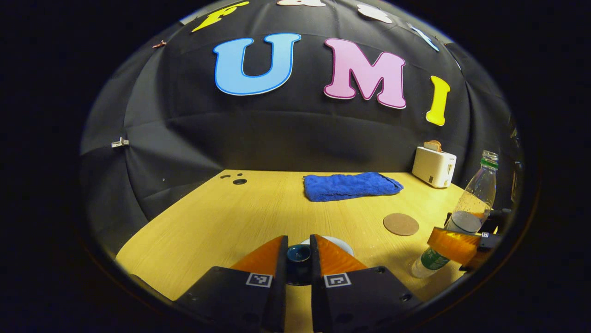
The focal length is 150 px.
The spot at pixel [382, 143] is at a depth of 20.5 inches.
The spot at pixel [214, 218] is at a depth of 11.7 inches.
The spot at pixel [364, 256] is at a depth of 7.3 inches.
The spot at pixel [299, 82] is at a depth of 16.7 inches.
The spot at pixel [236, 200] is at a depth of 15.5 inches.
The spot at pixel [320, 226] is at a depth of 11.4 inches.
